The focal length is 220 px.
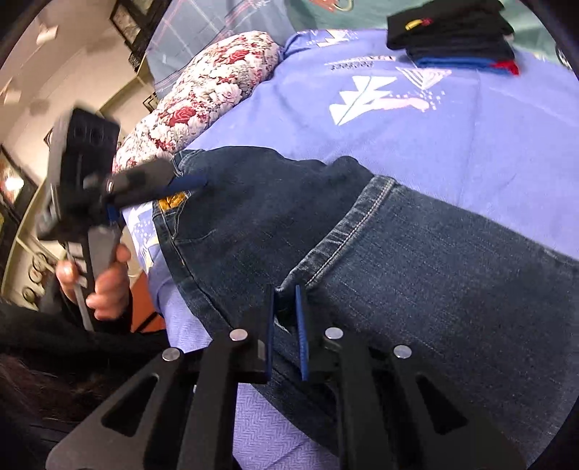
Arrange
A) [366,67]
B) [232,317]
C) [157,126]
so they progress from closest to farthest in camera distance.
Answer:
[232,317] → [366,67] → [157,126]

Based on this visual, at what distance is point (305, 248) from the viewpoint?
5.96 inches

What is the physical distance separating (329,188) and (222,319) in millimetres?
126

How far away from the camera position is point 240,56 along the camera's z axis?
20.51 inches

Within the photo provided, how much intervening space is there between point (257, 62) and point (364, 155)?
1.915 feet

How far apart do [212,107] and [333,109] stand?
1.301ft

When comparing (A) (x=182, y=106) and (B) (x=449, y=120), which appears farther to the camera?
(A) (x=182, y=106)

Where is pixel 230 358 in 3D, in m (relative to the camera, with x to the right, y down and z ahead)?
(-0.019, 0.041, 0.065)

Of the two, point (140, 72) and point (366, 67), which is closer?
point (366, 67)

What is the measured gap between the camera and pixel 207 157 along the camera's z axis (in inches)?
10.02

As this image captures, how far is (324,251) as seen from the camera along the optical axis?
0.14 meters

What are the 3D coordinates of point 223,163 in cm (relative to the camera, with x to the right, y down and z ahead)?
(-7.2, -8.1, 23.7)

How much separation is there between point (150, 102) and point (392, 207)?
7.495 ft

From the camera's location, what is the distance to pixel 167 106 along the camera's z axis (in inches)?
20.93

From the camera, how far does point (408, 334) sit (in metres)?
0.10

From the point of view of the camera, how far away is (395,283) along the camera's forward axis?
0.12 metres

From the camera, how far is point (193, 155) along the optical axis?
264mm
